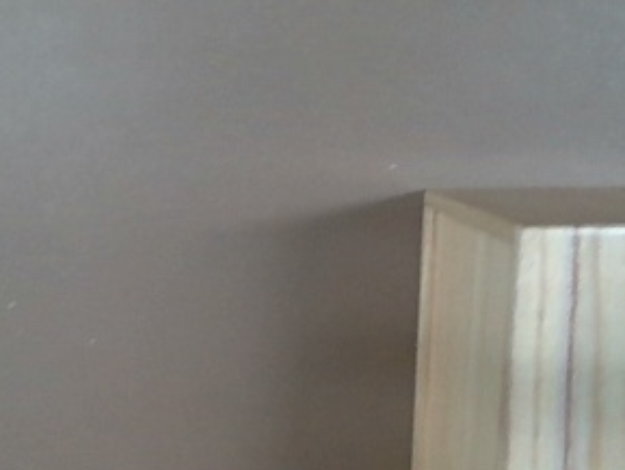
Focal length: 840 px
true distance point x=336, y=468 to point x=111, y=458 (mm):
179
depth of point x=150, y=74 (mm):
606
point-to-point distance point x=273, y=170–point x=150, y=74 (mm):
111
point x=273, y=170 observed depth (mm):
623
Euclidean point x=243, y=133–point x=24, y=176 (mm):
163
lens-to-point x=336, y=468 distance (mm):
656
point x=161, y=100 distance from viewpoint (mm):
610
